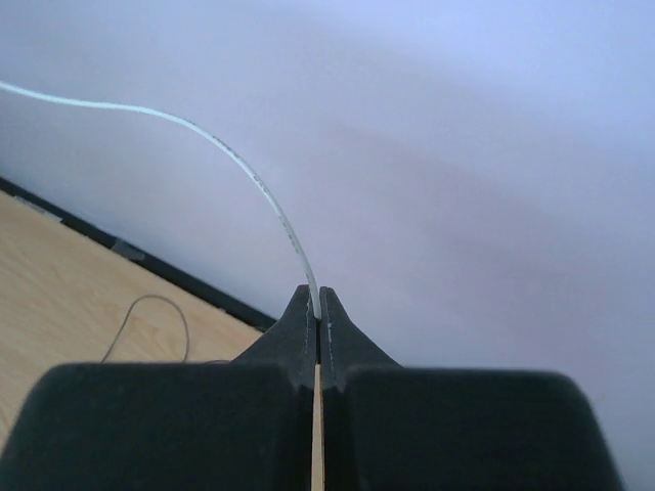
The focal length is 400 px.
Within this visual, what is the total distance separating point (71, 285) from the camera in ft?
1.786

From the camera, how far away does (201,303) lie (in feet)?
1.861

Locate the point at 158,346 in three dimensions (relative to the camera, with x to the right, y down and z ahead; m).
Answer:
(-0.222, 0.127, 0.517)

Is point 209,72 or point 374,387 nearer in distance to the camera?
point 374,387

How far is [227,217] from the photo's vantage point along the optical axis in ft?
1.595

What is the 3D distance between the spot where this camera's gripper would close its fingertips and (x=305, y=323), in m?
0.045

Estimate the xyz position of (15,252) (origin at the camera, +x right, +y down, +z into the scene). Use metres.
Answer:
(-0.443, 0.006, 0.561)

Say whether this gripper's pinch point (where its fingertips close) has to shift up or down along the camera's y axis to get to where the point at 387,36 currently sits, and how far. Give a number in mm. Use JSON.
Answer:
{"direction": "up", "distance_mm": 163}

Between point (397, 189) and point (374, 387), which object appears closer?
point (374, 387)

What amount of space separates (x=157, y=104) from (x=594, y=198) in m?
0.403

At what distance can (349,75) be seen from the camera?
0.303m

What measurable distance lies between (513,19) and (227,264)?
43.6 centimetres

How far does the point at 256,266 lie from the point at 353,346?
454 millimetres

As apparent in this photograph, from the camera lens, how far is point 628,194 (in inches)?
10.85

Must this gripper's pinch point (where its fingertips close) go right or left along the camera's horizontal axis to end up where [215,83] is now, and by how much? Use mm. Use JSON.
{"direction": "left", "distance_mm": 98}

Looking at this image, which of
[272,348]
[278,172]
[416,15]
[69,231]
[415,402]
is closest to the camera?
[415,402]

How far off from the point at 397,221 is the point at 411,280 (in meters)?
0.079

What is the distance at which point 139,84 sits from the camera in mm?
400

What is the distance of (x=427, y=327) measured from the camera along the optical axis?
466mm

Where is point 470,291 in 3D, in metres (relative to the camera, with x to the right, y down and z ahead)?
(0.140, 0.043, 0.400)

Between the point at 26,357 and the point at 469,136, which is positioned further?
the point at 26,357

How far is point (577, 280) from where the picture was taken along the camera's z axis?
0.339 meters

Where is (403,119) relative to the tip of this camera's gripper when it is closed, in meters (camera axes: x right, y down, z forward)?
(0.062, -0.117, 0.160)

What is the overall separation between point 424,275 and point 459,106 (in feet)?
0.596

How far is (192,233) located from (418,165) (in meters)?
0.337

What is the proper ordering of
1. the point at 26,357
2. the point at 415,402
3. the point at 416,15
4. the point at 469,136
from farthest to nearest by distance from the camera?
the point at 26,357, the point at 469,136, the point at 416,15, the point at 415,402

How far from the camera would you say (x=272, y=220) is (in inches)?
17.89
